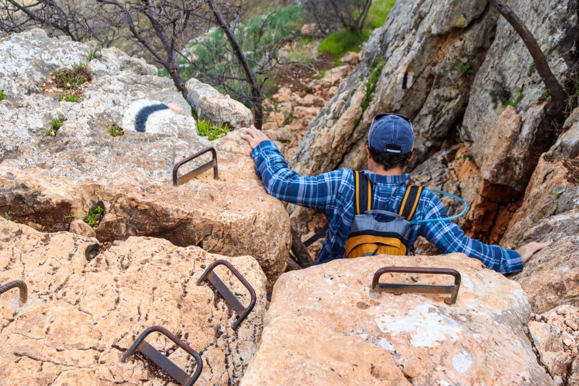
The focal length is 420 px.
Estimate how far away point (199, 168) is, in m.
3.076
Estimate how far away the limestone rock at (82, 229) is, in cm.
272.5
